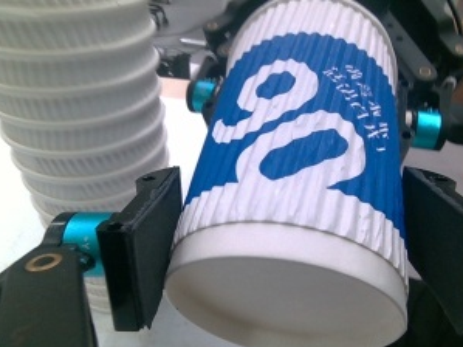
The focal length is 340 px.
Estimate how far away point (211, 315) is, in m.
0.091
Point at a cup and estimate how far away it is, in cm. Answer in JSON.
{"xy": [296, 178], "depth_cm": 7.8}
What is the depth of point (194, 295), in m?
0.086
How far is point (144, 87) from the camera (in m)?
0.158
